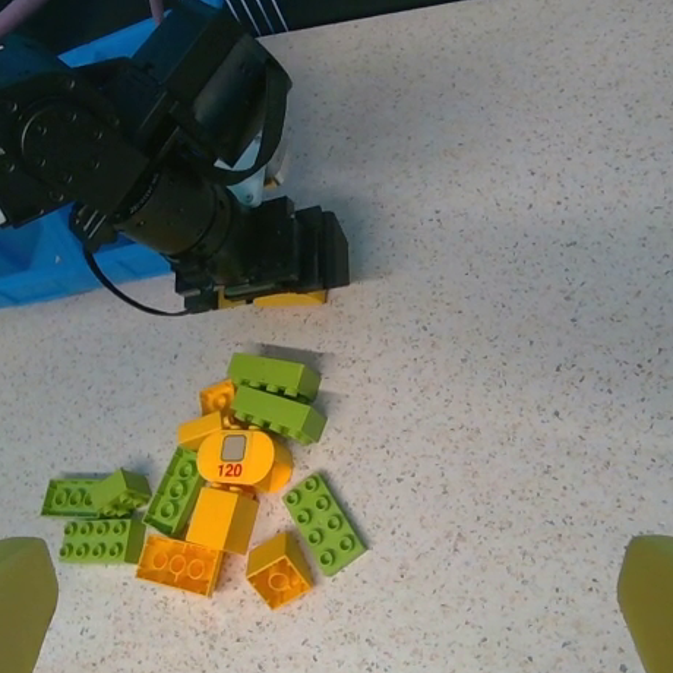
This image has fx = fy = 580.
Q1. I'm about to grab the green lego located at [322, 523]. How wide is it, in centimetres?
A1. 3.1 centimetres

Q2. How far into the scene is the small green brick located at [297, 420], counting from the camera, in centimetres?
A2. 40.0 centimetres

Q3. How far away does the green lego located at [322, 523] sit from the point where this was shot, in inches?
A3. 15.1 inches

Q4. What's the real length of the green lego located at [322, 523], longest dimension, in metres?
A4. 0.064 metres

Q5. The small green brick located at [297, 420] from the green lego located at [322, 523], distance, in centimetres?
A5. 7.1 centimetres

